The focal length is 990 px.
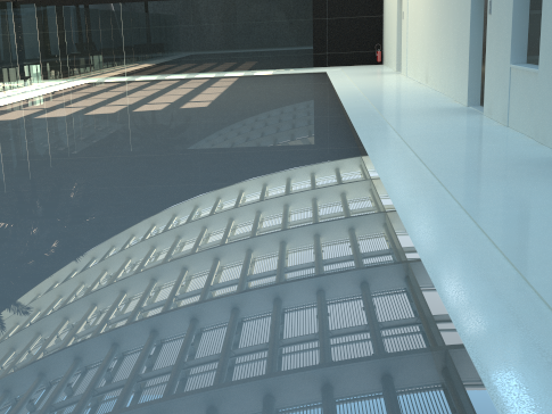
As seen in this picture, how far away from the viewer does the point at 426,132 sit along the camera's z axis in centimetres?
1506

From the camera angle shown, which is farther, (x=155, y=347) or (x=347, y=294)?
(x=347, y=294)

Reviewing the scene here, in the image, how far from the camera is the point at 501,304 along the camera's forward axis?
19.3 feet

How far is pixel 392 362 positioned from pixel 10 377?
192 cm

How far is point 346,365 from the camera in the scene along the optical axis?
16.1 ft

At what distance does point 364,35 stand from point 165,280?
33538 millimetres

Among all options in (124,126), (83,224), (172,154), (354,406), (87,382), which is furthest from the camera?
(124,126)

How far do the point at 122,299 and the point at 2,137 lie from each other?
39.6 feet

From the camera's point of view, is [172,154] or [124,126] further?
[124,126]

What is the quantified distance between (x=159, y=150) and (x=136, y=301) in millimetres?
8446

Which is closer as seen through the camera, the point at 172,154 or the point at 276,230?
the point at 276,230

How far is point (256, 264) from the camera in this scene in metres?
7.19

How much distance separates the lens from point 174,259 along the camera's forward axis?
743 cm

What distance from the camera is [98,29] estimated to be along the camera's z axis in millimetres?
38284

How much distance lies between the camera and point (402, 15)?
104ft

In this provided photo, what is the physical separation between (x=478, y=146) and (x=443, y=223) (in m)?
5.05

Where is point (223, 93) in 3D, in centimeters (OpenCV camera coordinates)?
(-140, -292, 2693)

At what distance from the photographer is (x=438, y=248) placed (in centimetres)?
747

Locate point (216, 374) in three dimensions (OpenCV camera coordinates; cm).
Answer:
(-29, 82, 484)

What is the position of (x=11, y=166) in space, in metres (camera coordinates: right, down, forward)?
(-3.55, -0.54, 13.41)

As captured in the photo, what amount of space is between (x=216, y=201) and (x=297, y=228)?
1683 mm

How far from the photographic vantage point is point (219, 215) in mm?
9204

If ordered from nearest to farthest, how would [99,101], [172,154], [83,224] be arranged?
[83,224] < [172,154] < [99,101]
